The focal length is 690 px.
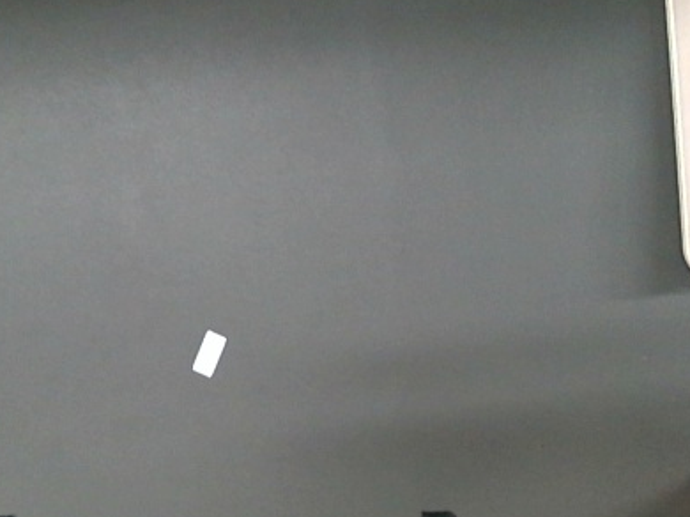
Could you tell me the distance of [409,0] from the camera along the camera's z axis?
1.814 ft

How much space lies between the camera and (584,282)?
0.578 m

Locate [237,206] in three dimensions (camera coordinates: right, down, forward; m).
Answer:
(-0.087, -0.042, 0.553)

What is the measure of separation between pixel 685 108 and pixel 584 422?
259 mm

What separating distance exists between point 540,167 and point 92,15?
1.229 feet

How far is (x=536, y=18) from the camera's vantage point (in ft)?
1.838

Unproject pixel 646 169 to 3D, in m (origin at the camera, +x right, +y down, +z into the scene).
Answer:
(0.235, -0.069, 0.574)

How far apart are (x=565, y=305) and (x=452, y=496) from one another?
0.190 m

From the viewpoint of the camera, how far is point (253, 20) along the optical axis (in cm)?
54.5

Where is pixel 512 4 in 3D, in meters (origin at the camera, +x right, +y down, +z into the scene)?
(0.127, -0.195, 0.558)

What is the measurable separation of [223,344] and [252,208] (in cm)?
11.4

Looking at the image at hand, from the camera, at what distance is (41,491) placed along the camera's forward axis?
0.557 m

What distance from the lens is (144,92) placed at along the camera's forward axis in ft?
1.777

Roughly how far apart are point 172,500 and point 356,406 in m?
0.178

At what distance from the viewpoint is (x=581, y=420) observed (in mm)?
589

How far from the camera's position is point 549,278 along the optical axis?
576 mm

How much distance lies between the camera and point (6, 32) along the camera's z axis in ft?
1.733

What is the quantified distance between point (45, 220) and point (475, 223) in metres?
0.349
